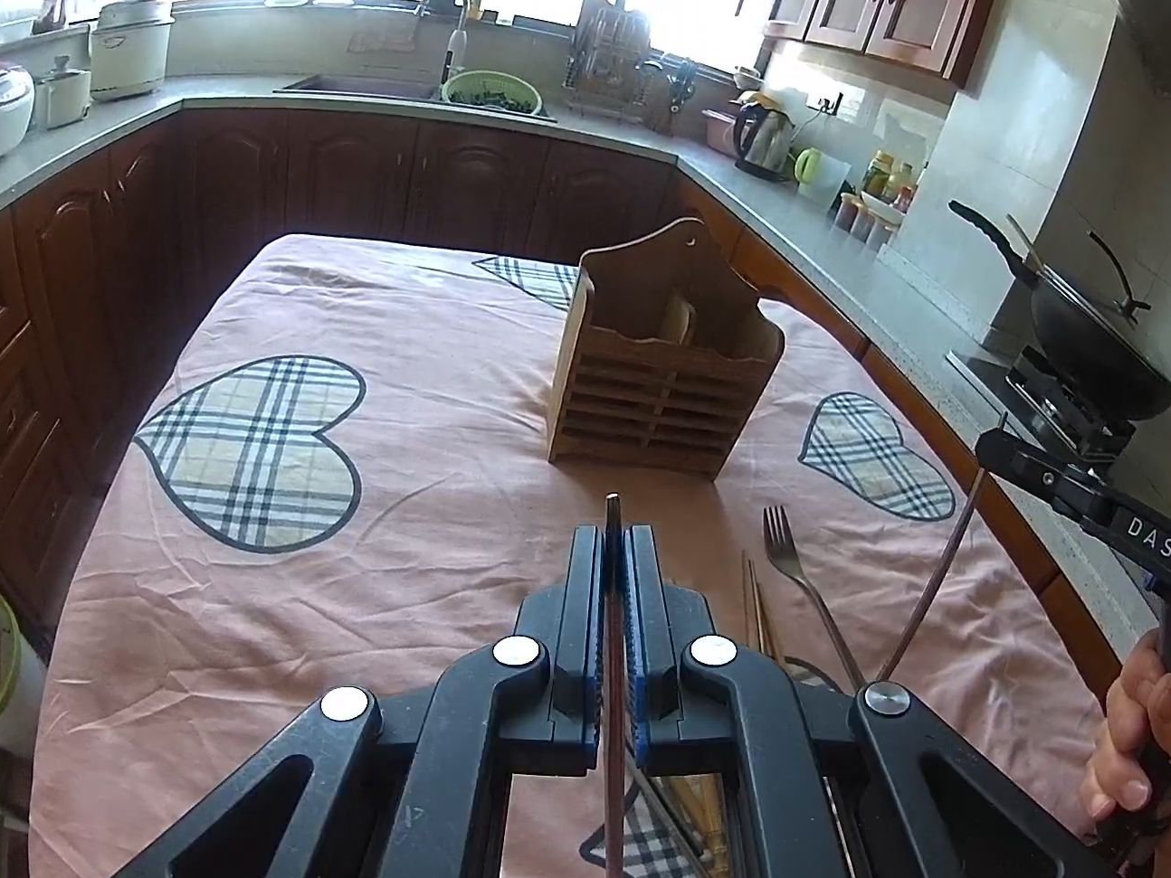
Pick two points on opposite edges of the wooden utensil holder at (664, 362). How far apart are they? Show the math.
Real size ≈ 20.1 cm
Opposite edges: (648, 466), (698, 218)
Apparent size = √((698 - 648)² + (466 - 218)²) = 253 px
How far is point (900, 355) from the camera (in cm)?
75.8
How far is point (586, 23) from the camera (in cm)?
156.7
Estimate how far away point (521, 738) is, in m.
0.067
